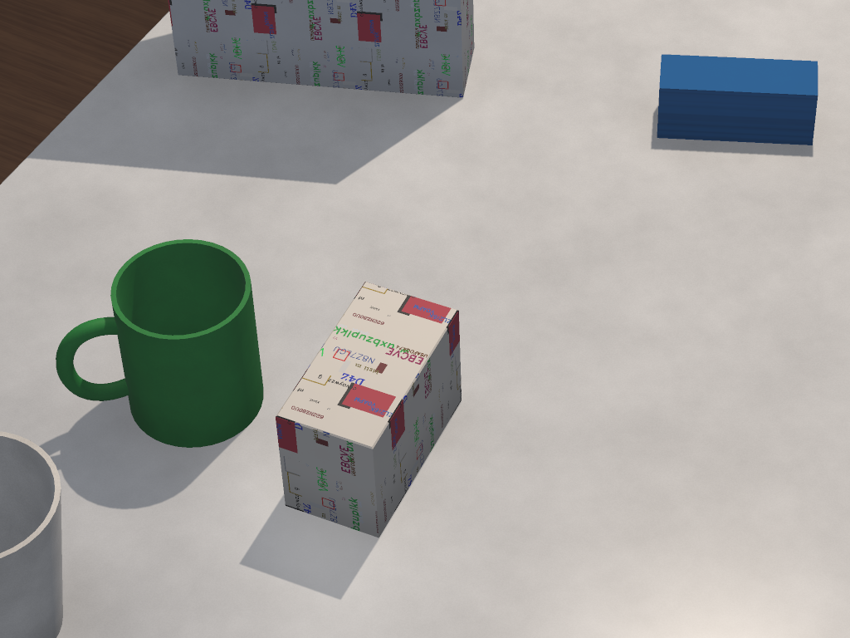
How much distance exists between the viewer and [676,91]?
1.539 metres

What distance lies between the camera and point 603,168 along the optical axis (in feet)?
5.087

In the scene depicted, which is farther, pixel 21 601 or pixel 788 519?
pixel 788 519

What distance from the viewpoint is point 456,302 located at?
1.473m

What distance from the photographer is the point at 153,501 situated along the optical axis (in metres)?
1.373

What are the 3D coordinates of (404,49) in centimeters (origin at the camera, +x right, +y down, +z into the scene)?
(-1.3, -17.2, 157.8)

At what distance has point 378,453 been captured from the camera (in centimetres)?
130.6

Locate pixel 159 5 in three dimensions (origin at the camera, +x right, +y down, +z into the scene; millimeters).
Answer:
(-298, -352, 2771)

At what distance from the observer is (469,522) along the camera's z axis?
135.6 cm

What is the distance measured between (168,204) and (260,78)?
0.414 ft

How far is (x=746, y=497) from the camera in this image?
136.2 centimetres

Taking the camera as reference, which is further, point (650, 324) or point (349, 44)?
point (349, 44)

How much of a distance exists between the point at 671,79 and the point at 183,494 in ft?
1.365

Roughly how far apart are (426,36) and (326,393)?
333mm

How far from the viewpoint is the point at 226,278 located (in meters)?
1.397

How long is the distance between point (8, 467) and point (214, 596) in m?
0.133

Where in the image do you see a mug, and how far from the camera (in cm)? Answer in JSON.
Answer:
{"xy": [180, 370], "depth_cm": 135.3}

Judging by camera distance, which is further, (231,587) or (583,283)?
(583,283)
